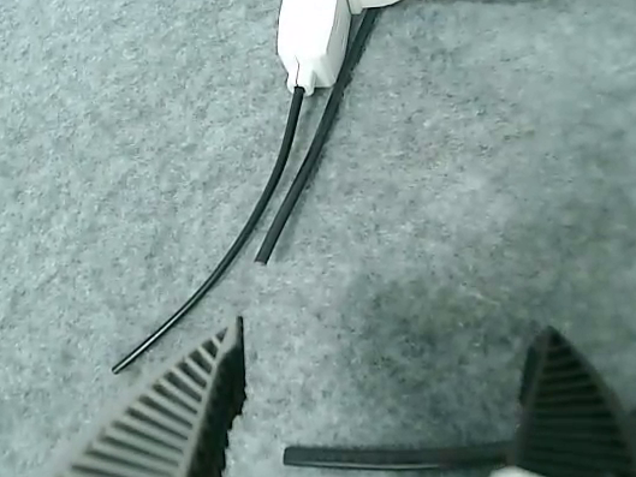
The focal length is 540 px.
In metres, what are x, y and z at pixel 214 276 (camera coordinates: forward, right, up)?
(0.201, -0.039, -0.014)

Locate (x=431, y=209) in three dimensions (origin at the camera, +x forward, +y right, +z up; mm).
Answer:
(184, 38, 10)

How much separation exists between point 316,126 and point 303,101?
15mm

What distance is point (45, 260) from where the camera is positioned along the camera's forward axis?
0.24 metres

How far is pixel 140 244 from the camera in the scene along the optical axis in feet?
0.73

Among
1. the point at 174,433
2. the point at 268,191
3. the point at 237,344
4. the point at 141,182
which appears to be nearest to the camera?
the point at 174,433

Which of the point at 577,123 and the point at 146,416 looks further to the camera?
the point at 577,123

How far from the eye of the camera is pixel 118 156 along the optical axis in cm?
24.8

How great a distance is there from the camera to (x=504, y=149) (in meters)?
0.18

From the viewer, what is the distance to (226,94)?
24.0 centimetres

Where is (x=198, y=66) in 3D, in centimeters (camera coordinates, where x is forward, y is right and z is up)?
(25.4, -5.6, 8.1)

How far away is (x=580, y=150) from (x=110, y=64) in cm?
22.5

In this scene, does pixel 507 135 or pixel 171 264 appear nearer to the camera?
pixel 507 135

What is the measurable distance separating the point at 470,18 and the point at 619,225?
9.8 cm

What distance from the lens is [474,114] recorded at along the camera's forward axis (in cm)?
19.2

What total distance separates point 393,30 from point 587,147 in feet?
0.30

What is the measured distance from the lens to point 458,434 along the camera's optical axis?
0.15 meters

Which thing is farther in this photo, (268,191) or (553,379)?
(268,191)

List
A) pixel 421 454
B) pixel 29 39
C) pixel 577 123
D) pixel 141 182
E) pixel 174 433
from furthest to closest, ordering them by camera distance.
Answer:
pixel 29 39 → pixel 141 182 → pixel 577 123 → pixel 421 454 → pixel 174 433

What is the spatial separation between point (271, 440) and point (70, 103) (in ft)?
0.67

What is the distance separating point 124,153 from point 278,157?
85 millimetres

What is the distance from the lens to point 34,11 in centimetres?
32.7

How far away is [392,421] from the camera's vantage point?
162mm
